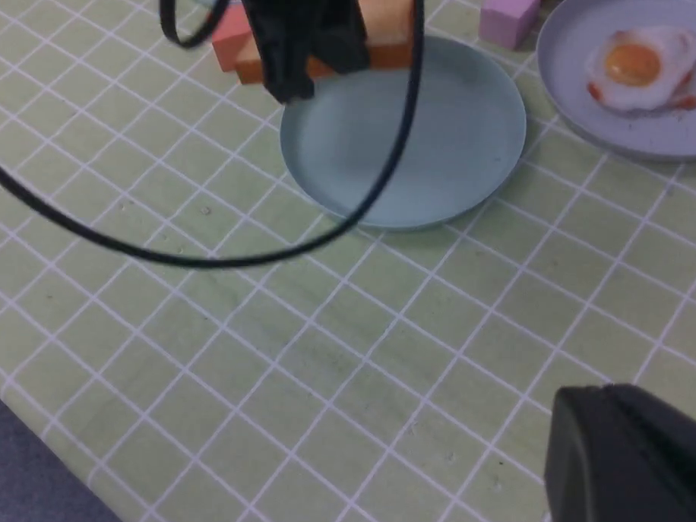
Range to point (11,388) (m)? 0.478 meters
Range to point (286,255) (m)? 0.507 meters
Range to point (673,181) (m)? 0.505 meters
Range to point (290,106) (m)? 0.557 meters
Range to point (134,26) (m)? 0.645 meters
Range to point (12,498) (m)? 1.178 meters
